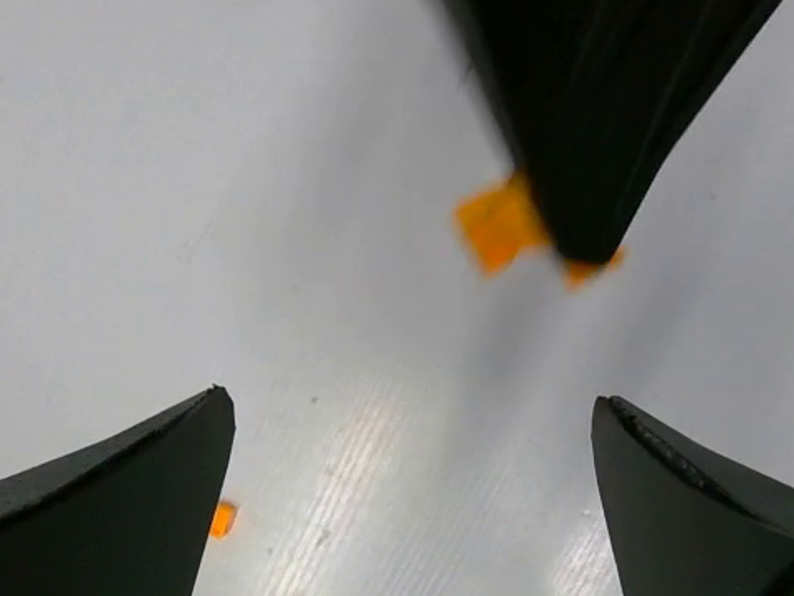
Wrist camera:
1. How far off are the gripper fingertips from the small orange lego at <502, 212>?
4.9 centimetres
